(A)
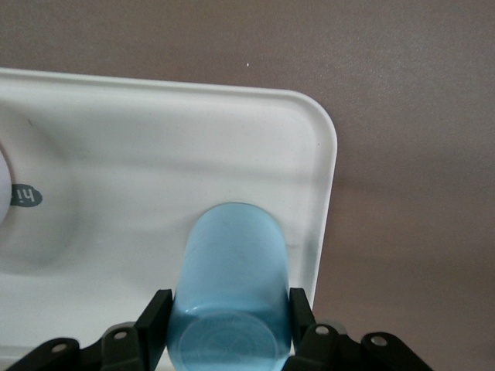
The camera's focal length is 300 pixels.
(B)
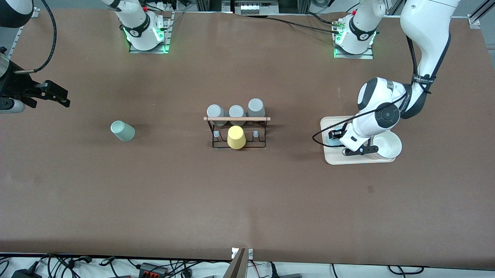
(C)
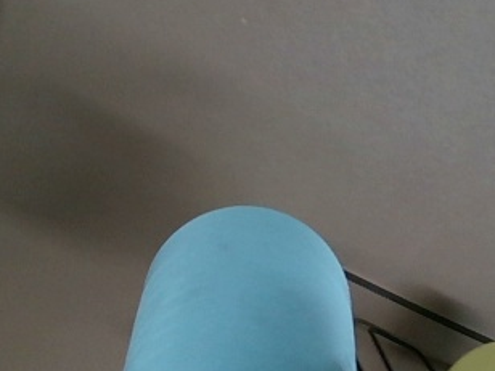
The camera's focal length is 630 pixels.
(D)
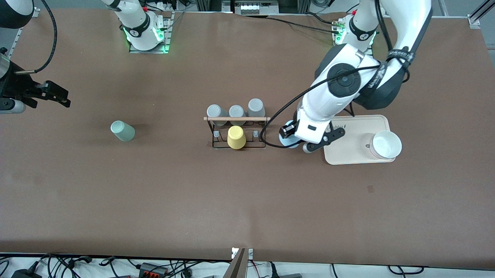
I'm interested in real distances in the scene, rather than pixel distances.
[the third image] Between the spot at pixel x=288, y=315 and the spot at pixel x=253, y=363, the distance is 2.2 centimeters.
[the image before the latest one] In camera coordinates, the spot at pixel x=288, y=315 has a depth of 15.3 centimeters.
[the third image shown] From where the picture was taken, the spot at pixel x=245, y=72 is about 38.7 centimeters away.
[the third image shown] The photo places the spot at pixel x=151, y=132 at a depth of 39.4 centimeters.
